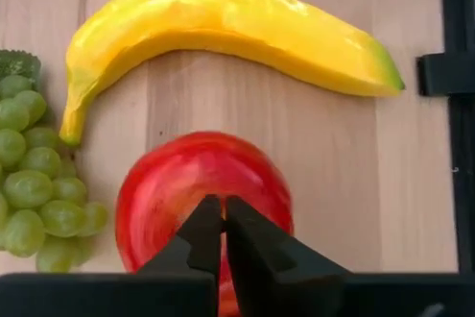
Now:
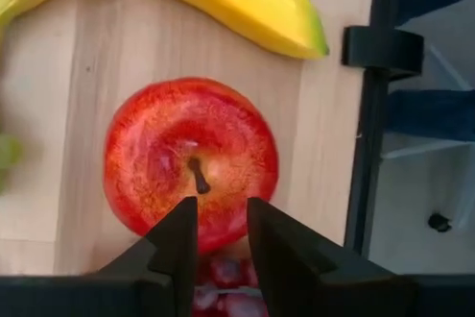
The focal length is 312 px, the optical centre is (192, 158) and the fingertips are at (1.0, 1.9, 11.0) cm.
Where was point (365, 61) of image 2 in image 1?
[447, 89]
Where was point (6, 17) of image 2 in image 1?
[89, 97]
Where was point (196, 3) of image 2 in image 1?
[256, 59]
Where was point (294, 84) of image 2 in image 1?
[369, 122]
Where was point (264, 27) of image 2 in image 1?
[327, 71]
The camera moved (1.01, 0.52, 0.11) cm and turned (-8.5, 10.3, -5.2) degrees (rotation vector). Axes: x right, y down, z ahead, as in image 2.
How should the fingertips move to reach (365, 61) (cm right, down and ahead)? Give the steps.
In image 1: (447, 89)
Lens distortion: small, but the shift is too small to rely on once the turn is undone
Depth: about 19.9 cm
Right of the camera = (x - centre x) * depth / focal length = (365 - 192) * 19.9 / 312 = 11.0 cm
Down from the camera = (y - centre y) * depth / focal length = (61 - 158) * 19.9 / 312 = -6.2 cm
From the fingertips = (right, down, depth) - fingertips = (11.0, -6.2, 19.9) - (1.0, 1.9, 11.0) = (10.0, -8.1, 8.9) cm
Is that point where the fingertips would close? no
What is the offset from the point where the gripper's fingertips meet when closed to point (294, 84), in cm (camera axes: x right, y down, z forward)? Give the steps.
In image 1: (369, 122)
Lens distortion: small
With the camera's turn undone = (369, 122) rotated by (8.5, -10.3, 5.2) degrees = (309, 92)
Shift in x = 309 - 294 = 15 px
Pixels from centre = 309 - 192 = 117 px
Depth = (focal length * move right - pixels from centre * move ahead) / shift = (312 * 1.01 - 117 * 0.11) / 15 = (315.12 - 12.87) / 15 = 302.25 / 15 = 20.1 cm
Right of the camera = (x - centre x) * depth / focal length = (294 - 192) * 20.1 / 312 = 6.6 cm
Down from the camera = (y - centre y) * depth / focal length = (84 - 158) * 20.1 / 312 = -4.8 cm
From the fingertips = (right, down, depth) - fingertips = (6.6, -4.8, 20.1) - (1.0, 1.9, 11.0) = (5.6, -6.7, 9.1) cm
Is that point where the fingertips would close? no
